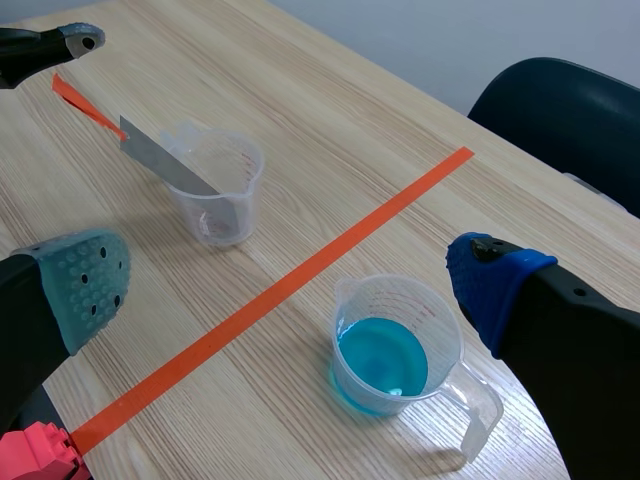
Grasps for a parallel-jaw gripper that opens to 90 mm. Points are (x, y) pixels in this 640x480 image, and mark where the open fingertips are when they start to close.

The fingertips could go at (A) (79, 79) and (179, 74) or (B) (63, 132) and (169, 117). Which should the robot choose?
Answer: B

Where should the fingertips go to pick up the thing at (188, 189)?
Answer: [[66, 114], [174, 111]]

